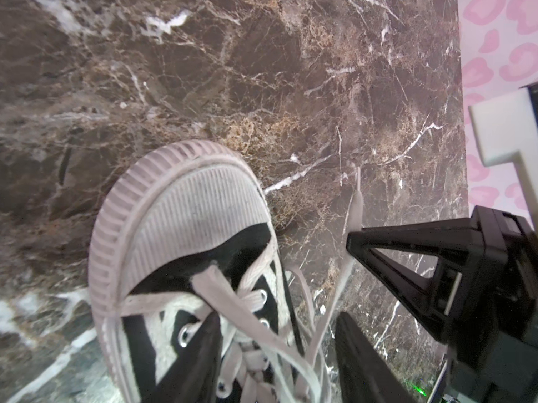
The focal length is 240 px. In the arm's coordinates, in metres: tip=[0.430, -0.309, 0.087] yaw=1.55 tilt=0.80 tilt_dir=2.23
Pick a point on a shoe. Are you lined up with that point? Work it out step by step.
Shoe: at (185, 253)
Where the gripper would land if lowered straight down: (236, 300)
Offset right in the picture ≈ -0.022 m
Offset up in the picture ≈ 0.023 m
Picture right, in the arm's axes = (cos(yaw), sin(yaw)) = (cos(1.55), sin(1.55)) = (0.021, 1.000)
Picture up, in the arm's axes = (-sin(yaw), cos(yaw)) = (-1.000, 0.021)
Move = offset right * picture right + offset up * picture up = -0.022 * (0.021, 1.000) + 0.023 * (-1.000, 0.021) = (-0.023, -0.022) m
New position = tip + move = (0.430, -0.309) + (-0.023, -0.022) = (0.407, -0.331) m
Distance to move = sqrt((-0.023)^2 + (-0.022)^2) = 0.032 m
Lined up (within 0.02 m)? 0.032 >= 0.02, so no
